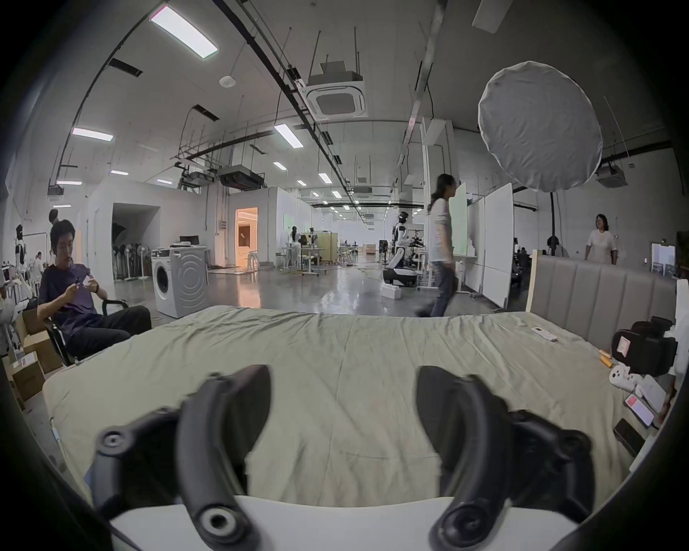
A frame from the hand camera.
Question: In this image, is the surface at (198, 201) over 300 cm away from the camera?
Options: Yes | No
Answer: Yes

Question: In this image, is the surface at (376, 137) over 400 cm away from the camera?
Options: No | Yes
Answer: Yes

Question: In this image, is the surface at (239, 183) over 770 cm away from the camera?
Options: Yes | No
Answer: No

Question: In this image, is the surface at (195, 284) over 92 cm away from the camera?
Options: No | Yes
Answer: Yes

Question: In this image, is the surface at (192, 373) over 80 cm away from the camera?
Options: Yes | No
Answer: No

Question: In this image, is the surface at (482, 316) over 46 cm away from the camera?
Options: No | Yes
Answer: Yes

